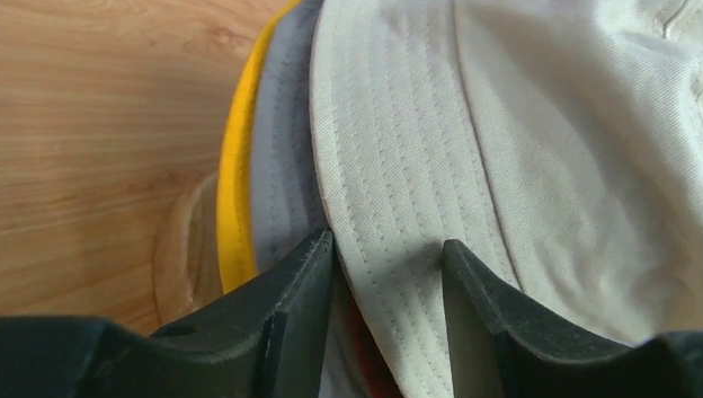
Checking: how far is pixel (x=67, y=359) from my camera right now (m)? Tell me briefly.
Looking through the camera, pixel (x=67, y=359) is about 0.035 m away.
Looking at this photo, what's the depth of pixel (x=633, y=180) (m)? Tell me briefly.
Pixel (x=633, y=180) appears at a camera distance of 0.146 m.
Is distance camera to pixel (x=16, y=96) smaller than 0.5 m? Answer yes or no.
yes
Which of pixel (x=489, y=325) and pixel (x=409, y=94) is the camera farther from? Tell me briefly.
Between pixel (x=489, y=325) and pixel (x=409, y=94), the greater distance from the camera belongs to pixel (x=409, y=94).
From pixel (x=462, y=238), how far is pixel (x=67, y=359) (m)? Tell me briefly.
A string stretched from pixel (x=462, y=238) to pixel (x=67, y=359) would measure 0.123 m.
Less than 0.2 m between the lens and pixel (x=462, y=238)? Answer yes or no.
yes
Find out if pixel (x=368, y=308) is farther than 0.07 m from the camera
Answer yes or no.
yes
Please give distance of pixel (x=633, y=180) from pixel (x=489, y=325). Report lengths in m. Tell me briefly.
The real-world distance between pixel (x=633, y=180) and pixel (x=489, y=325) is approximately 0.098 m.
